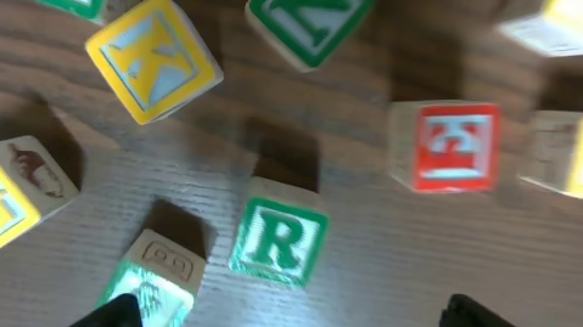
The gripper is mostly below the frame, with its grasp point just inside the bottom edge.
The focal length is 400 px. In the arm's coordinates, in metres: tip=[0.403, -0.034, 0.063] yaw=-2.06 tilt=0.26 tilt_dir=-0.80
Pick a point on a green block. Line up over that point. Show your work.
Green block: at (284, 221)
Where the gripper would land: (275, 247)
Offset right in the image ≈ 0.003 m
Offset up in the image ≈ 0.009 m
Image right, in the arm's axes = (cos(yaw), sin(yaw)) = (cos(-2.06), sin(-2.06)) = (-0.470, -0.883)
Image up, in the arm's axes = (-sin(yaw), cos(yaw)) = (0.883, -0.470)
Move = offset right × image right + offset up × image up = 0.003 × (-0.470, -0.883) + 0.009 × (0.883, -0.470) = (0.007, -0.007) m
New position = tip + move = (0.403, -0.034) + (0.007, -0.007) = (0.410, -0.041) m
Length of the move = √(0.007² + (-0.007)²) = 0.010 m
Lined up to begin with (within 0.02 m)? 0.010 < 0.02, so yes
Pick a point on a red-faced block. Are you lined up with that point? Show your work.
Red-faced block: at (444, 133)
Where the gripper would land: (275, 247)
Offset right in the image ≈ 0.057 m
Offset up in the image ≈ 0.039 m
Image right, in the arm's axes = (cos(yaw), sin(yaw)) = (cos(-2.06), sin(-2.06)) = (-0.470, -0.883)
Image up, in the arm's axes = (-sin(yaw), cos(yaw)) = (0.883, -0.470)
Move = offset right × image right + offset up × image up = 0.057 × (-0.470, -0.883) + 0.039 × (0.883, -0.470) = (0.008, -0.069) m
New position = tip + move = (0.403, -0.034) + (0.008, -0.069) = (0.411, -0.103) m
Length of the move = √(0.008² + (-0.069)²) = 0.069 m
Lined up (within 0.02 m)? 0.069 ≥ 0.02, so no
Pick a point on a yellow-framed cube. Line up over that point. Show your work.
Yellow-framed cube: at (149, 54)
Where the gripper would land: (275, 247)
Offset right in the image ≈ -0.039 m
Offset up in the image ≈ 0.064 m
Image right, in the arm's axes = (cos(yaw), sin(yaw)) = (cos(-2.06), sin(-2.06)) = (-0.470, -0.883)
Image up, in the arm's axes = (-sin(yaw), cos(yaw)) = (0.883, -0.470)
Move = offset right × image right + offset up × image up = -0.039 × (-0.470, -0.883) + 0.064 × (0.883, -0.470) = (0.075, 0.004) m
New position = tip + move = (0.403, -0.034) + (0.075, 0.004) = (0.478, -0.030) m
Length of the move = √(0.075² + 0.004²) = 0.075 m
Lined up to begin with (within 0.02 m)? 0.075 ≥ 0.02, so no
